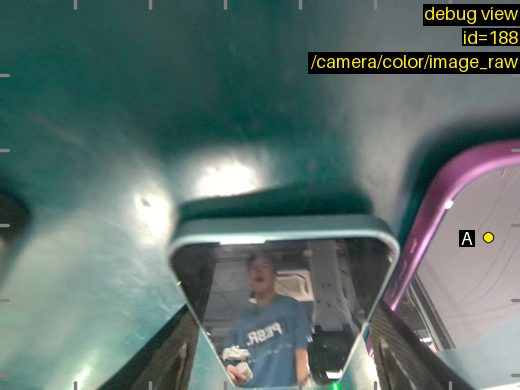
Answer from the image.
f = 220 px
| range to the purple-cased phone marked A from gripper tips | 8.2 centimetres |
